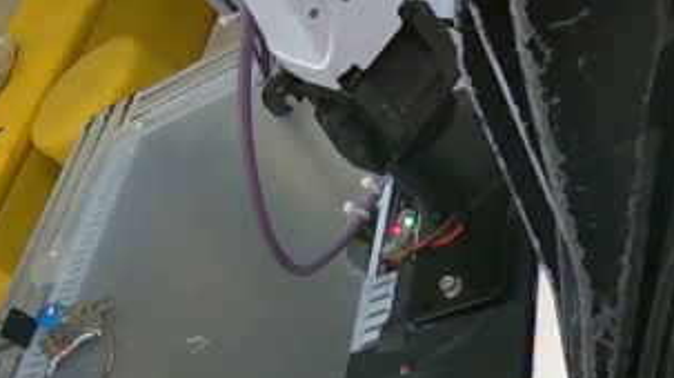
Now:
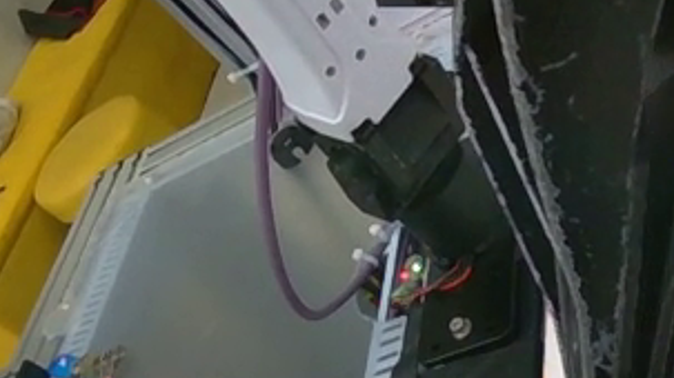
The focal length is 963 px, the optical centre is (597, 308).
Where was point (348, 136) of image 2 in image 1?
[334, 83]
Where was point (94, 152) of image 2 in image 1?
[91, 94]
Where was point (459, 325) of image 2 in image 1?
[450, 284]
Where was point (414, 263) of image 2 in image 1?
[406, 218]
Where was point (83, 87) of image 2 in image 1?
[81, 27]
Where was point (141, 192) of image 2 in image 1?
[131, 137]
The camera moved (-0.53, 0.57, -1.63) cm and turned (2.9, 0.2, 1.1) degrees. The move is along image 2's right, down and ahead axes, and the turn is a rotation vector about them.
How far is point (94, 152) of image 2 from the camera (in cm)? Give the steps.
Match in image 1: (91, 94)
Lens distortion: small
With the camera's turn undone = (91, 94) rotated by (-2.9, -0.2, -1.1) degrees = (88, 154)
Parallax in x = 88 - 94 = -6 px, too small to triangulate
Depth ≈ 242.9 cm
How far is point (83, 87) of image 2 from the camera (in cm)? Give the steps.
Match in image 1: (81, 27)
Lens distortion: small
With the camera's turn undone = (81, 27) rotated by (-2.9, -0.2, -1.1) degrees = (79, 89)
Parallax in x = 79 - 83 = -4 px, too small to triangulate
Depth ≈ 262.8 cm
